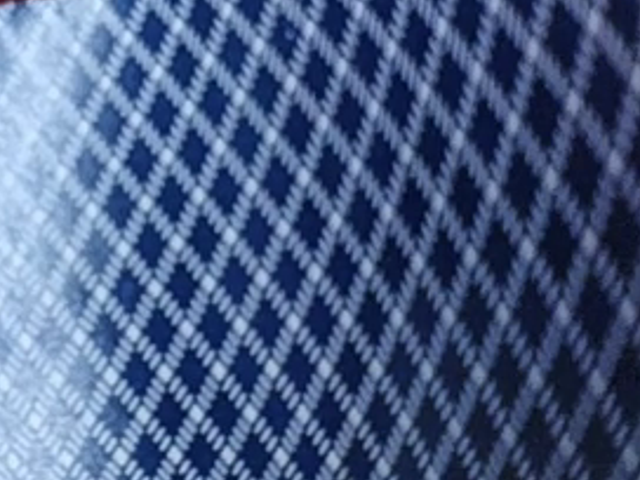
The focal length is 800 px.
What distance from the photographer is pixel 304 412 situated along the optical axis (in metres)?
0.052

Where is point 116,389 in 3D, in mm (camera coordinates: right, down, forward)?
(-14, 11, 54)

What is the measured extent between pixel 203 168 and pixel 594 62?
2.7 cm

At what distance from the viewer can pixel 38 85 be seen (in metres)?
0.057

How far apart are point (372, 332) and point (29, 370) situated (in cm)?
2.5

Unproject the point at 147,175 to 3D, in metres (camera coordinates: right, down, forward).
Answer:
(-0.012, -0.005, 0.055)

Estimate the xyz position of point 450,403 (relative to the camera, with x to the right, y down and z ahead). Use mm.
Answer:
(8, 10, 50)

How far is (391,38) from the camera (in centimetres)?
5.0

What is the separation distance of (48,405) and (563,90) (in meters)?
0.041

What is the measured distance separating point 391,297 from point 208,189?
0.015 m

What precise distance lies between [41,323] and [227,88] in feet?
0.071

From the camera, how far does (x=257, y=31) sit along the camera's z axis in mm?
54

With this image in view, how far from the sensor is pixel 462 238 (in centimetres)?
4.9

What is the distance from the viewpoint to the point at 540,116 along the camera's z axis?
4.6 cm

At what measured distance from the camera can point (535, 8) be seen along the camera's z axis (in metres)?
0.046

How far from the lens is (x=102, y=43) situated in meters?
0.057

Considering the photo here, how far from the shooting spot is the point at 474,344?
4.9 cm
